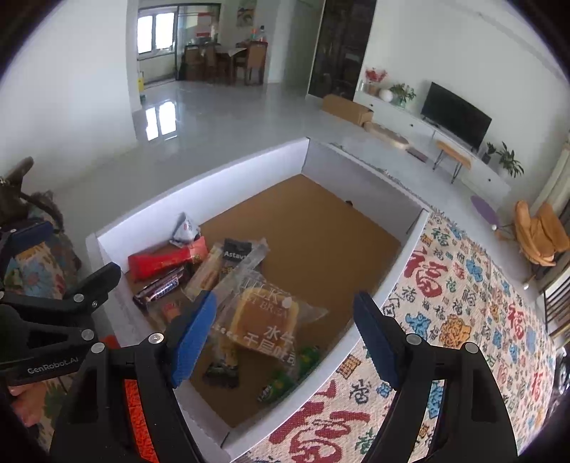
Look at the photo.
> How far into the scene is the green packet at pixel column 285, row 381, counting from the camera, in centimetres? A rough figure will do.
Measured from the camera, the green packet at pixel column 285, row 381 is 21 centimeters away.
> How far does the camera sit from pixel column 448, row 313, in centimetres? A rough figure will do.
From where the picture was taken, pixel column 448, row 313 is about 31 centimeters away.
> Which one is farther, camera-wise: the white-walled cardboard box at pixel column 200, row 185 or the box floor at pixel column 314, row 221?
For the white-walled cardboard box at pixel column 200, row 185 versus the box floor at pixel column 314, row 221, the deeper object is the box floor.
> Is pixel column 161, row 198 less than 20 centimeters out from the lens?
no
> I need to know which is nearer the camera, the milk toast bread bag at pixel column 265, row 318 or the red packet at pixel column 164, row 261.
When the milk toast bread bag at pixel column 265, row 318 and the red packet at pixel column 164, row 261 are compared by distance to the camera, the closer is the milk toast bread bag.
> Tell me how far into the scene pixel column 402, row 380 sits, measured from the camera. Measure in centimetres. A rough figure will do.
Pixel column 402, row 380 sits 6 centimeters from the camera.
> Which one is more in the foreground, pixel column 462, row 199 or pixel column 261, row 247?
Of pixel column 462, row 199 and pixel column 261, row 247, the shallower in depth is pixel column 261, row 247.
